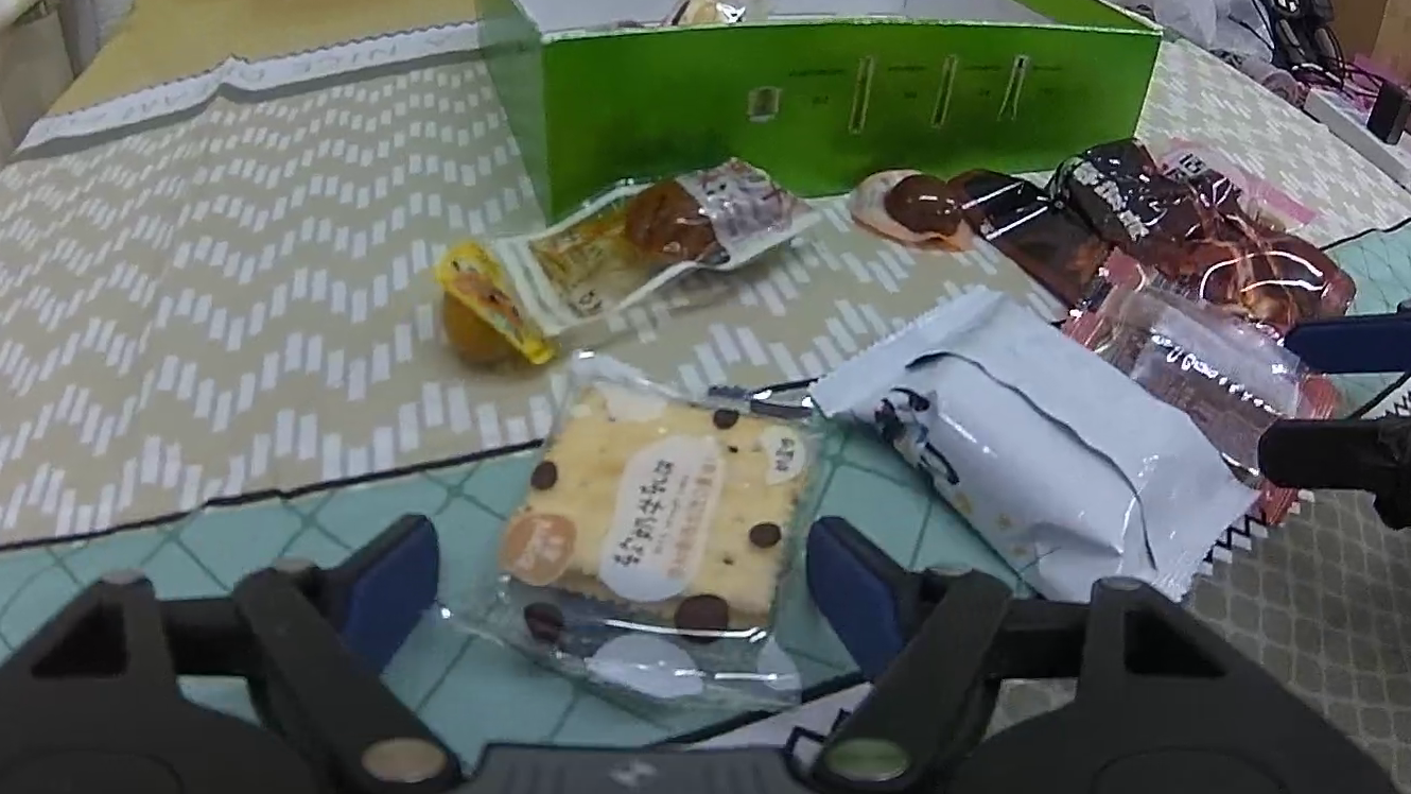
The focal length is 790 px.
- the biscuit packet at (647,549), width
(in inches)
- 2.2 in
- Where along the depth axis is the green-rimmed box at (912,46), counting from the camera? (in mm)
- 253 mm
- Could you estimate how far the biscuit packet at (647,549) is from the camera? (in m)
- 0.152 m
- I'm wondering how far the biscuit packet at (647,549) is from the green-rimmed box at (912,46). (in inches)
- 7.8 in
